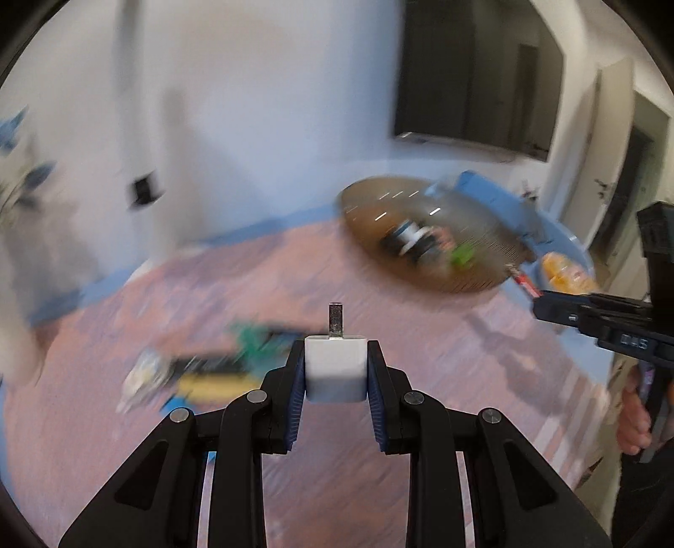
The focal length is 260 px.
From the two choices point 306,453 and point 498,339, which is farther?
point 498,339

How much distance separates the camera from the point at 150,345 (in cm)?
21.9

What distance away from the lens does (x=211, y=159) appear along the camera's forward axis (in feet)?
1.029

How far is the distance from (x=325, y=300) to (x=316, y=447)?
162mm

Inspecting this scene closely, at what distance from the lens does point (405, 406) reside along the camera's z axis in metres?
0.072

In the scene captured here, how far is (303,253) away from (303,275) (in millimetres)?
41

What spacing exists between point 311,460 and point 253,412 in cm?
14.3

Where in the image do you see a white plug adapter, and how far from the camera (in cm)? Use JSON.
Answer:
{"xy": [336, 373], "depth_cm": 10.2}

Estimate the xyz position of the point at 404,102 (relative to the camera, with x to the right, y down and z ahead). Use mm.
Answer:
(103, -262, 303)

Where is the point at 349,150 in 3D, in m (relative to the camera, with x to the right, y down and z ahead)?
(0.028, -0.239, 0.431)

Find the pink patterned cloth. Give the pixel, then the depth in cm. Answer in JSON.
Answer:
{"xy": [337, 471], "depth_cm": 16.2}

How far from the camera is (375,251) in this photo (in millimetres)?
352

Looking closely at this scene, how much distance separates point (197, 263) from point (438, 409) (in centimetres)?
31.6

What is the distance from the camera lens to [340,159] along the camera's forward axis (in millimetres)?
433

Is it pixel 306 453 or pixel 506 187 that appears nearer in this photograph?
pixel 306 453

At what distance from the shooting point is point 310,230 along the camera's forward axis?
38.8 cm

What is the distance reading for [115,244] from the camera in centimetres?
29.1

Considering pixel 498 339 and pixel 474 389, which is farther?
pixel 498 339

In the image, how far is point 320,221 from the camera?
425 millimetres
